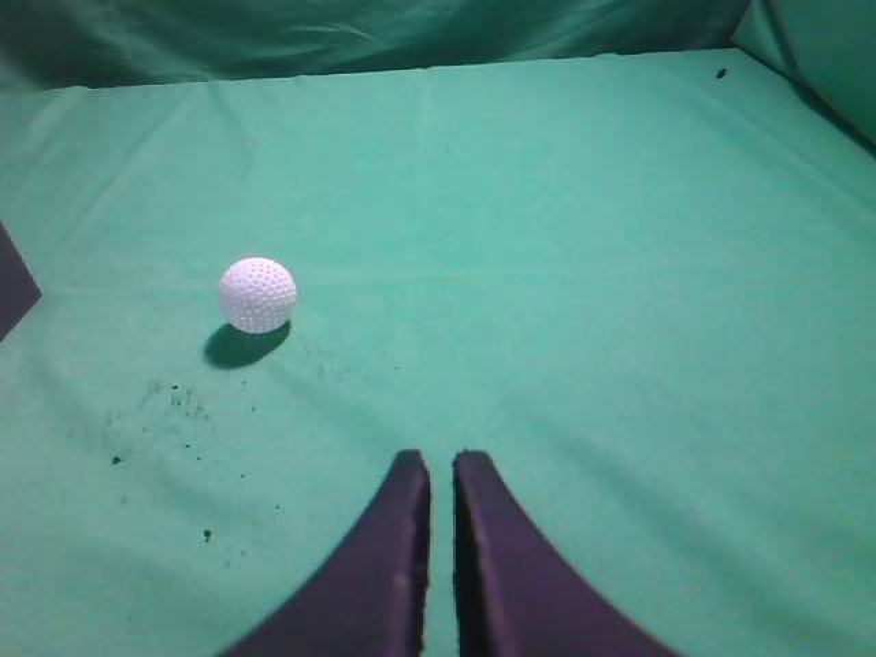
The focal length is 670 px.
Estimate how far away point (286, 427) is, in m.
0.31
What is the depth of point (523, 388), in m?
0.32
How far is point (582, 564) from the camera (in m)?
0.25
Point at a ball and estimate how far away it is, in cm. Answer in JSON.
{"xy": [256, 288], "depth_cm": 34.5}
